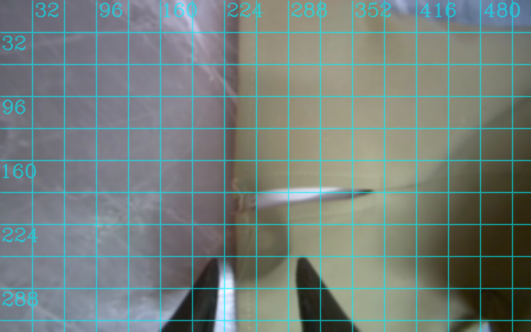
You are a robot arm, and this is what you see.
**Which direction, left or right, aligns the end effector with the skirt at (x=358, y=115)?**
right

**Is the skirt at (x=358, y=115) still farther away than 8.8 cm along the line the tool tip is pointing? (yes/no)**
no

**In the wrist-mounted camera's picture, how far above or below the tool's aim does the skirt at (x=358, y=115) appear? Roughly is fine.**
up 6 cm

